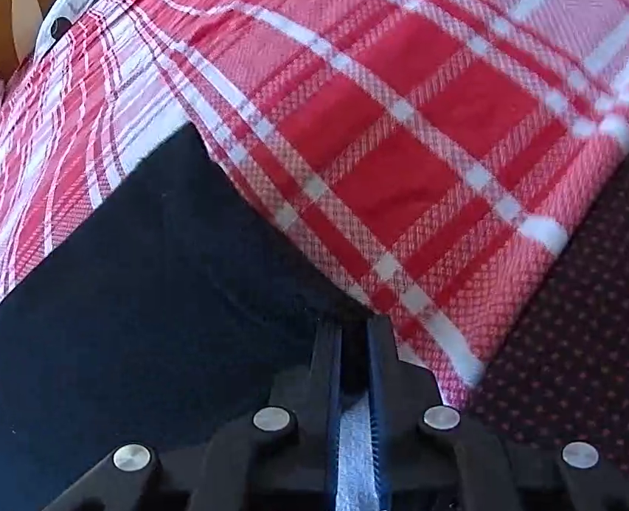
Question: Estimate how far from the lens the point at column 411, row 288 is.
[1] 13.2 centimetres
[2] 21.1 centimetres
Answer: [1]

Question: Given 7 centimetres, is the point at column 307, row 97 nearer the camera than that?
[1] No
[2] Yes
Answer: [1]

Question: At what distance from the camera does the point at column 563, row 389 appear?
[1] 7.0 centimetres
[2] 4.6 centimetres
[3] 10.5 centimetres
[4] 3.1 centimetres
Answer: [3]

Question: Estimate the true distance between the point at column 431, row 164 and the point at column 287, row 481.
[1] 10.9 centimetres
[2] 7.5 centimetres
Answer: [1]

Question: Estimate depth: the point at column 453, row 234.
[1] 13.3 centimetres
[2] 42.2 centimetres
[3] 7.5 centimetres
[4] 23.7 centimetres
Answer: [1]

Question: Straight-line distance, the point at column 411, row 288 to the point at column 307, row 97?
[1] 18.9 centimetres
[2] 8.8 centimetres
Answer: [2]

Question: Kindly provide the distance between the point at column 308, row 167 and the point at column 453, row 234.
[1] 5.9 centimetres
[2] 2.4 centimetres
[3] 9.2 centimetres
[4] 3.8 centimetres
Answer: [1]

